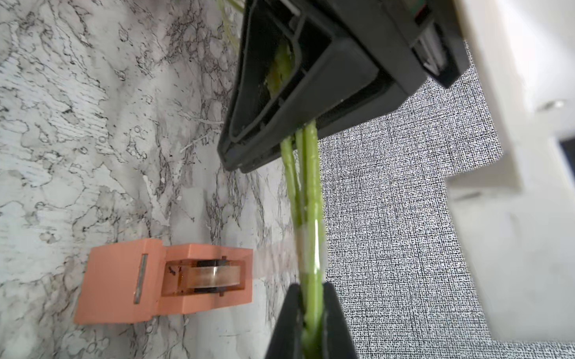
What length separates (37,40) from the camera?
0.193 m

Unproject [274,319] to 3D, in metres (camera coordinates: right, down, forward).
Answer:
(-0.015, 0.177, 0.384)

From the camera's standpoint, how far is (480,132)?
20.18 inches

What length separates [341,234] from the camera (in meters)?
0.580

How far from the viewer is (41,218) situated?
0.185m

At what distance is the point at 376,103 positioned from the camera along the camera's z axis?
0.094m

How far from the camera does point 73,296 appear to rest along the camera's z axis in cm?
19.5

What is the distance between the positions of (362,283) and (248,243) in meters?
0.288

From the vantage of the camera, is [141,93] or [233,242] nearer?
[141,93]

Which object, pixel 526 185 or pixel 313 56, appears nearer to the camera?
pixel 526 185

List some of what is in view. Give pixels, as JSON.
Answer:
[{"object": "salmon-orange dispenser", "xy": [165, 281]}]

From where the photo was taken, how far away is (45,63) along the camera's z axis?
19.5cm

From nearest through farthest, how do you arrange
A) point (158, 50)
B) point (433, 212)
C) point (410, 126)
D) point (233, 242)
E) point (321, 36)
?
point (321, 36) < point (158, 50) < point (233, 242) < point (433, 212) < point (410, 126)

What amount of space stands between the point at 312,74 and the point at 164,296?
194 mm

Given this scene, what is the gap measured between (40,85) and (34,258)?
4.17 inches

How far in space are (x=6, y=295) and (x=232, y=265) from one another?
12.9cm

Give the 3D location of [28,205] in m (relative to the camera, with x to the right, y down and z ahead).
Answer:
(-0.158, 0.014, 0.181)

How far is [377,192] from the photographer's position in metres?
0.571
